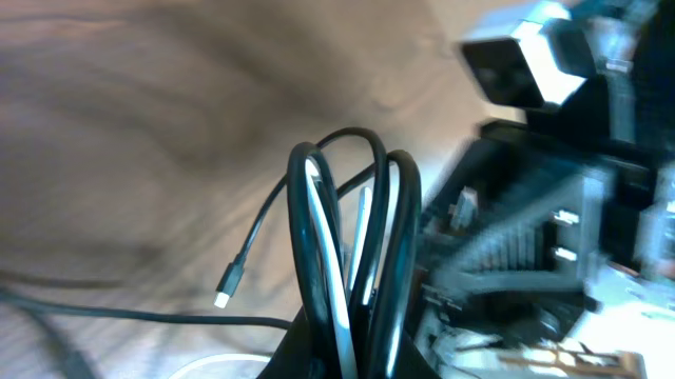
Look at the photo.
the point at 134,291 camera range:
216 mm
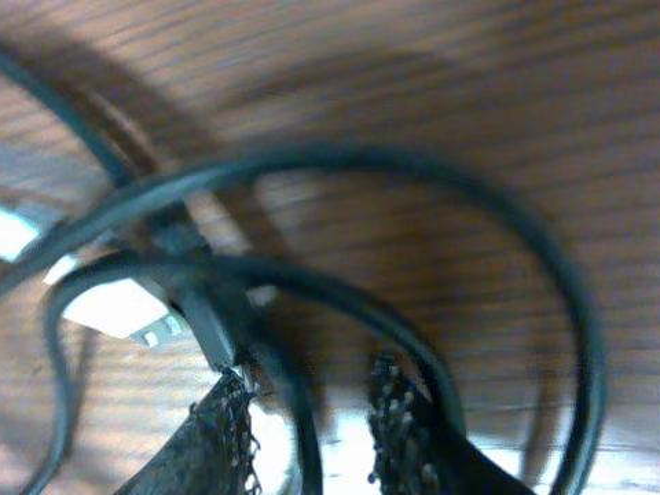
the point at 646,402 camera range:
87 mm
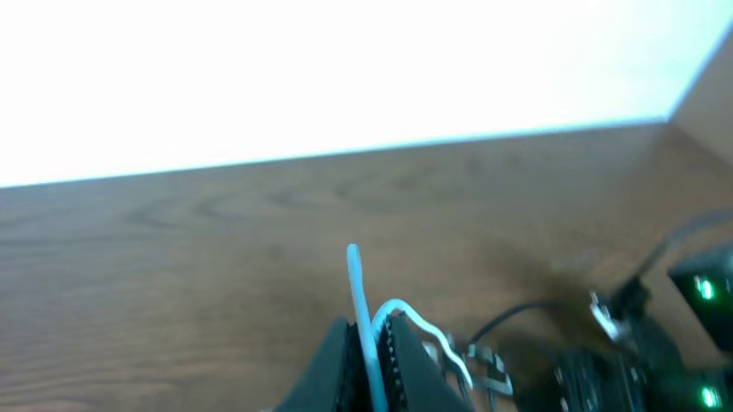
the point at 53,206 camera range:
520 mm
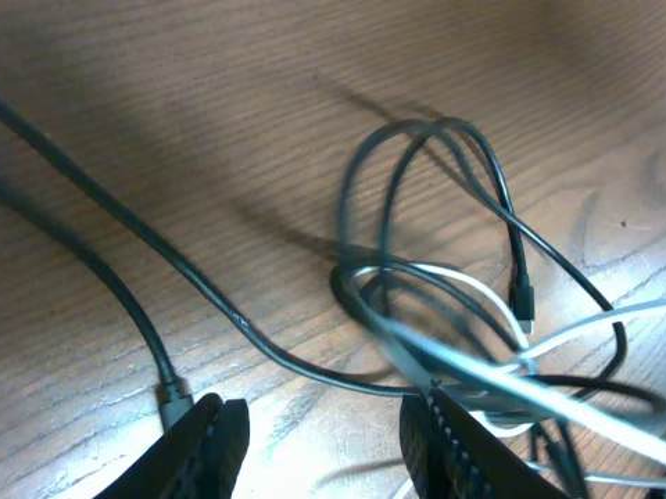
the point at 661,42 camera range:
335 mm
